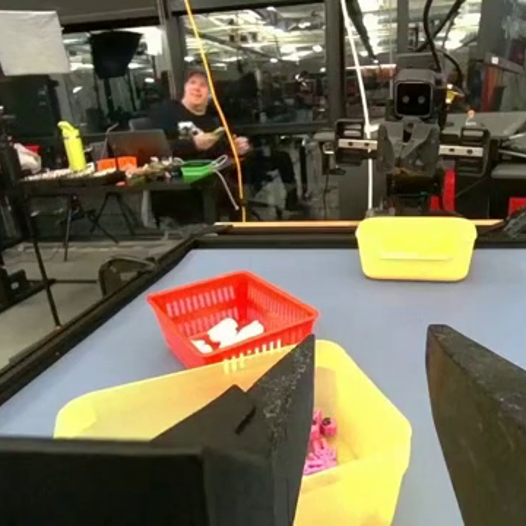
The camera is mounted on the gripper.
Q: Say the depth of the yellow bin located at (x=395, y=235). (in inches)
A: 26.3 in
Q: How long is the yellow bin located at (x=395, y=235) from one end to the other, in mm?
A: 143 mm
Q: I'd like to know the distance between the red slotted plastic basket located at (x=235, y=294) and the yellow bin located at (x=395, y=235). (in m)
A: 0.257 m
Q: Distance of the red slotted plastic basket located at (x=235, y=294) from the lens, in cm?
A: 52.6 cm
